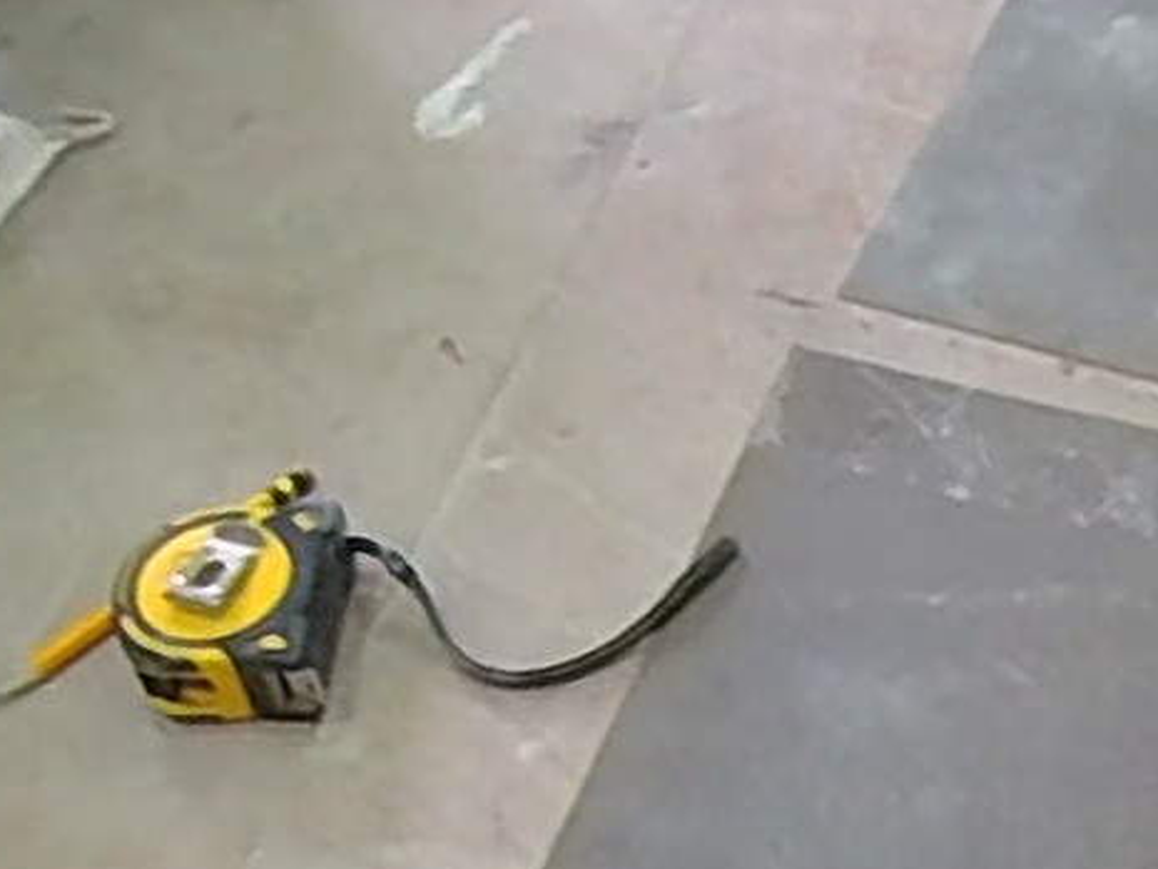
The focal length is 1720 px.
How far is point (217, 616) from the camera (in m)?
0.528
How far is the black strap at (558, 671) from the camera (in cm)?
56.4
